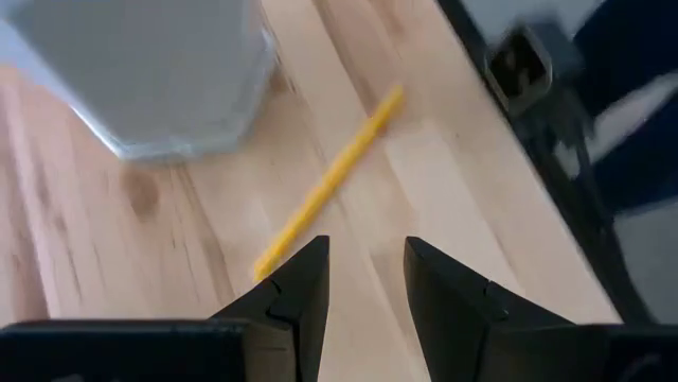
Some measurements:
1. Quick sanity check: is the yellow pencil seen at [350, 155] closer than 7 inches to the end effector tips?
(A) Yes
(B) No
A
